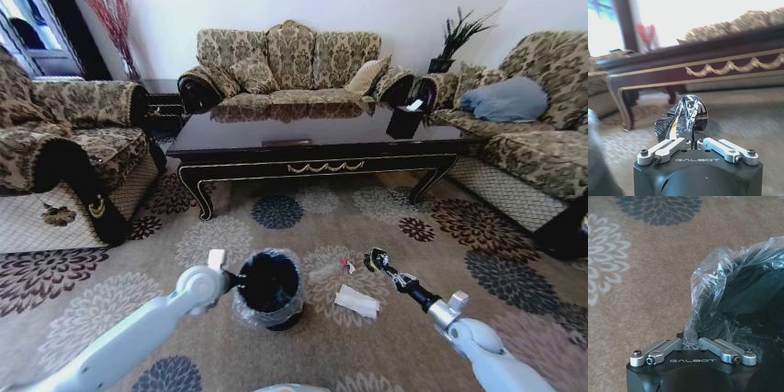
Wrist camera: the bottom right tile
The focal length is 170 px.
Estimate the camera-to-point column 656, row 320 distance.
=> 18.4 inches
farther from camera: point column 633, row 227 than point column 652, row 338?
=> yes
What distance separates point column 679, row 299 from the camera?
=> 20.0 inches
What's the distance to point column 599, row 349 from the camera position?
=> 16.0 inches
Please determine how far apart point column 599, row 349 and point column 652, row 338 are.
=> 5.4 inches
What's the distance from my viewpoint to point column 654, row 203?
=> 27.6 inches
